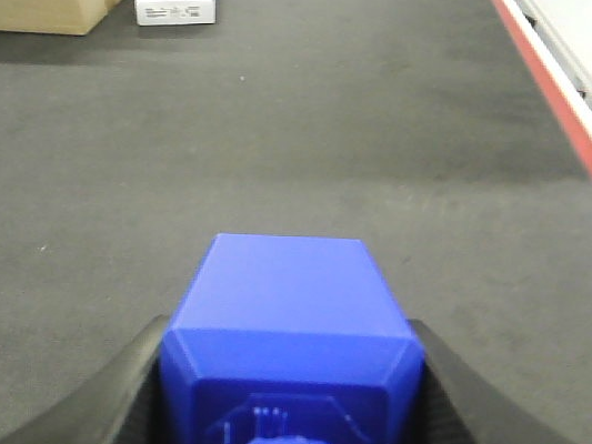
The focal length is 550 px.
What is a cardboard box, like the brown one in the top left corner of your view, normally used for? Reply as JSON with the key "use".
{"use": "storing or shipping items"}

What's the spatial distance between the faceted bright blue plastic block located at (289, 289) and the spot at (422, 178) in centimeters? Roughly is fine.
Approximately 57cm

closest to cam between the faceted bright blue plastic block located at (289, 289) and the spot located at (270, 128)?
The faceted bright blue plastic block

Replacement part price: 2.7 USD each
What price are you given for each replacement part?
2.7 USD each

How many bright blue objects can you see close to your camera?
There is one bright blue object.

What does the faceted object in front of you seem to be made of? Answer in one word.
Plastic

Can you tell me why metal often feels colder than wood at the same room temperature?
Metal conducts heat away from your skin faster than wood does.

